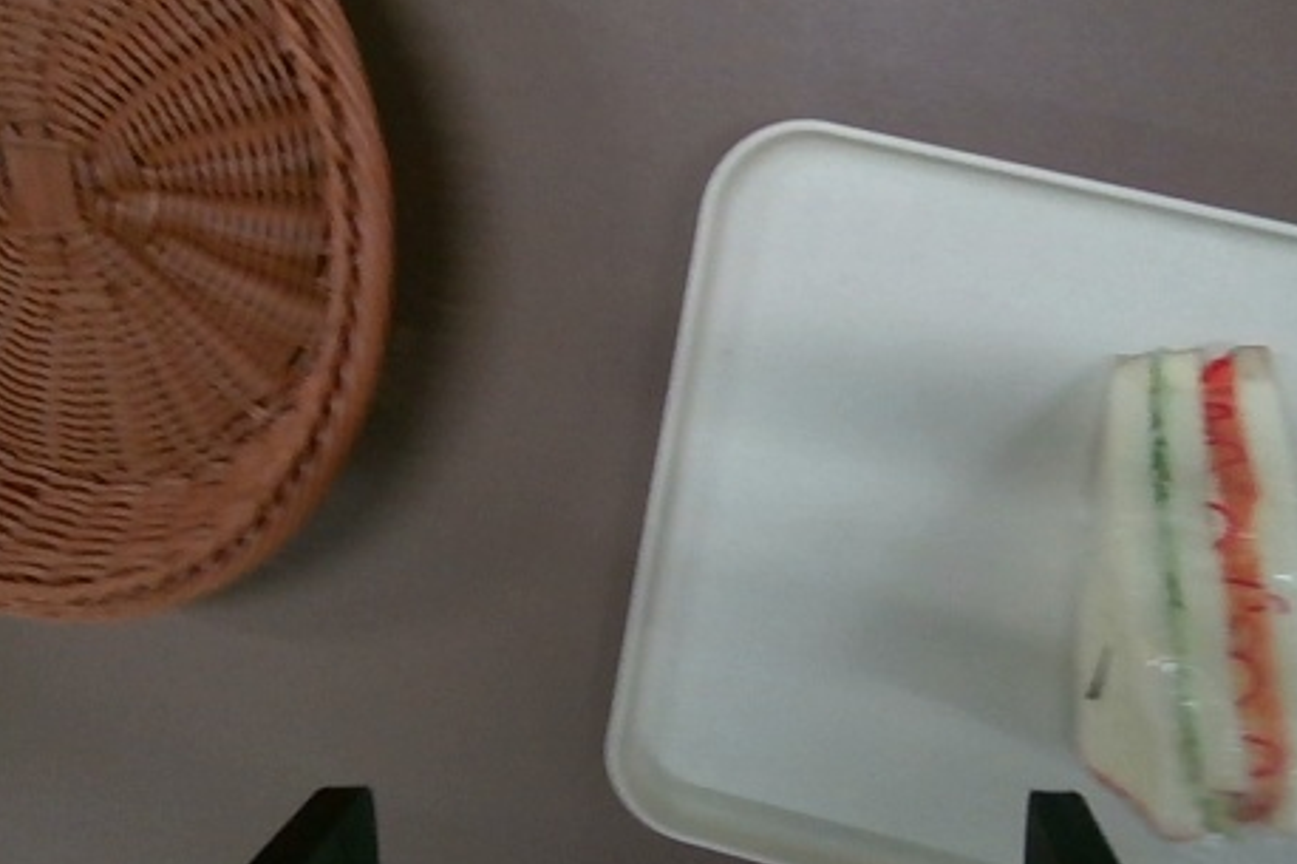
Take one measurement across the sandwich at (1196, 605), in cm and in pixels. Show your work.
True span ≈ 14.6 cm
Opposite edges: (1196, 349), (1196, 837)
Apparent span = 837 - 349 = 488 px
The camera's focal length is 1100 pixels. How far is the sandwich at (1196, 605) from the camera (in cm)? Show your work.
Distance from the camera = focal length * true span / apparent span = 1100 * 14.6 / 488 = 32.9 cm
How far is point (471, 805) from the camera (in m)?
0.440
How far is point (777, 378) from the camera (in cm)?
37.2
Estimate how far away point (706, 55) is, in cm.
34.8
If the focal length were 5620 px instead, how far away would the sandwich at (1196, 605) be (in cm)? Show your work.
Distance from the camera = focal length * true span / apparent span = 5620 * 14.6 / 488 = 168.1 cm
